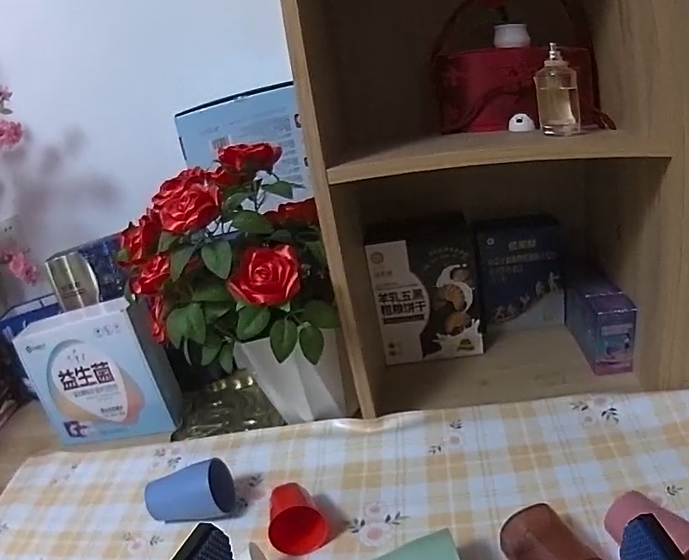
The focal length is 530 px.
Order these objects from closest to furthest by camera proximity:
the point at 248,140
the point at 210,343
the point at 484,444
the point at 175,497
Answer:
the point at 175,497, the point at 484,444, the point at 210,343, the point at 248,140

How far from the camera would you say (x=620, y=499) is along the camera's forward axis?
16.86 inches

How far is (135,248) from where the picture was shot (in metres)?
0.651

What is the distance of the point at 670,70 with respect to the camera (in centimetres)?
50.3

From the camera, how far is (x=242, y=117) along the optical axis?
0.869 m

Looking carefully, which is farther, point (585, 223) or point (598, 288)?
point (585, 223)

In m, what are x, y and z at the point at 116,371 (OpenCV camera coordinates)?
(-0.388, 0.136, 0.830)

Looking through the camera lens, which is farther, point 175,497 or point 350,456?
point 350,456

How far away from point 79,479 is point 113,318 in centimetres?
26.2

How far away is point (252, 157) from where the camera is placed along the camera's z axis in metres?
0.638

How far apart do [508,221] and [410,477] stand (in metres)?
0.511

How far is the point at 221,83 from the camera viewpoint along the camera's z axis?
0.933 m

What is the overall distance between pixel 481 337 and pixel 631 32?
0.556m

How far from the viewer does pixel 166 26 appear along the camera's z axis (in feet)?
2.951

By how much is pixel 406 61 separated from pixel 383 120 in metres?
0.113

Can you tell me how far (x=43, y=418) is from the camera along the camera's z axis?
3.409 ft

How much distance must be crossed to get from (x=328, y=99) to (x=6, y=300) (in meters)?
0.985

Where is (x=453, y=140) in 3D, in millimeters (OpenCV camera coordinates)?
(139, -192, 687)

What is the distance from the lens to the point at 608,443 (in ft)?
1.887

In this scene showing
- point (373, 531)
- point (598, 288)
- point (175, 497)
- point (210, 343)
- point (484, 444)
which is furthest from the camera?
point (598, 288)

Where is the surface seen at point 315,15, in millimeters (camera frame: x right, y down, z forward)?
(-49, -356, 647)

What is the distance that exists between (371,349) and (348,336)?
0.114 metres

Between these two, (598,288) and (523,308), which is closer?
(598,288)
